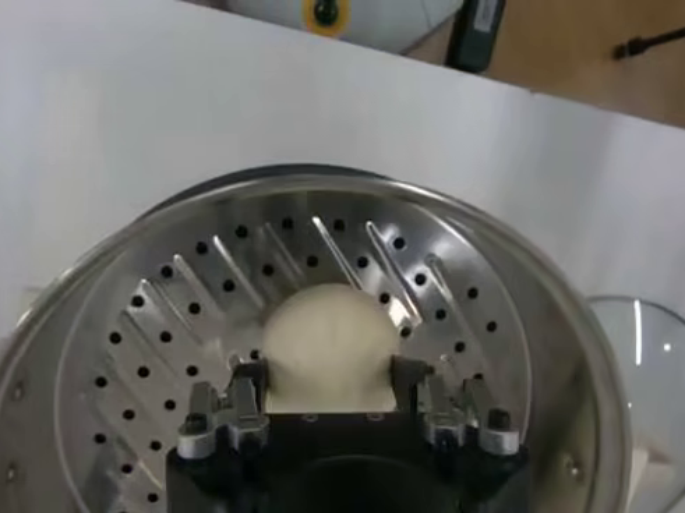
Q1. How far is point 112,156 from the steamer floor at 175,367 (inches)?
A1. Roughly 8.0 inches

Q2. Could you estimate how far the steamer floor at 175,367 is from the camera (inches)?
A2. Roughly 9.9 inches

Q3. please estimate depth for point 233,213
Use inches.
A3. Roughly 9.4 inches

